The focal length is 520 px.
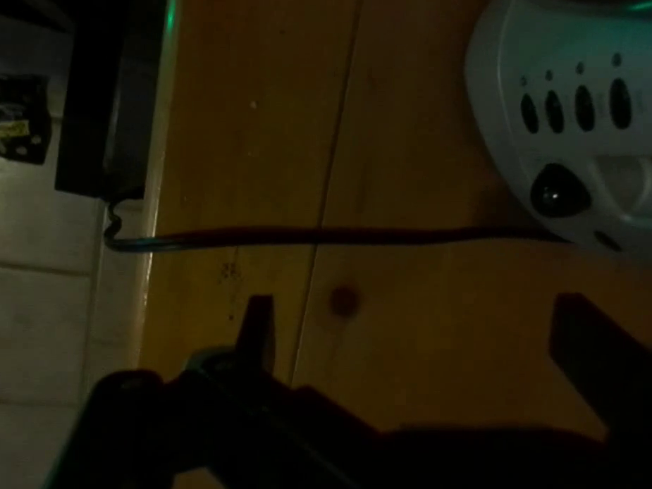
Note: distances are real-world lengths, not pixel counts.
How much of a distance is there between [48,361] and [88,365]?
84 millimetres

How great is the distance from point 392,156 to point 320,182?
0.040 meters

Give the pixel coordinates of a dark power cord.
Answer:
(358,234)

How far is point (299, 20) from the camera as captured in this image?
24.1 cm

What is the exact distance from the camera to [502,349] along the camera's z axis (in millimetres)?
305

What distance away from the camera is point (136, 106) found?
100.5cm

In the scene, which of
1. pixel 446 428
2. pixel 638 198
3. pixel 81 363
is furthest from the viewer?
pixel 81 363

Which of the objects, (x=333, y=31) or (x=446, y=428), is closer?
(x=333, y=31)

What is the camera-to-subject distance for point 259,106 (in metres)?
0.245

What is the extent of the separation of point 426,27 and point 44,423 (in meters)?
1.267

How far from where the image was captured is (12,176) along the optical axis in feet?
3.385

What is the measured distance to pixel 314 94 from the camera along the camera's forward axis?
0.819ft

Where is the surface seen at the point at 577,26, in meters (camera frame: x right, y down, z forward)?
(0.087, -0.076, 0.182)

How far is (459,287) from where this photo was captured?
29.0 cm

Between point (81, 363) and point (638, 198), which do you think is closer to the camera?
point (638, 198)

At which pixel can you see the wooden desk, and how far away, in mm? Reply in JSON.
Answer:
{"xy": [245, 163], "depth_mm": 250}

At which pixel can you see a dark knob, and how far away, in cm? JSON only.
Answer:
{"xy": [561, 192], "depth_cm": 21.6}

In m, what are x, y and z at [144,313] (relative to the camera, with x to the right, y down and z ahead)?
(-0.090, 0.034, 0.254)

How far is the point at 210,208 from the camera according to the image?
251 millimetres

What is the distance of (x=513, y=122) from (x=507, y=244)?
86mm
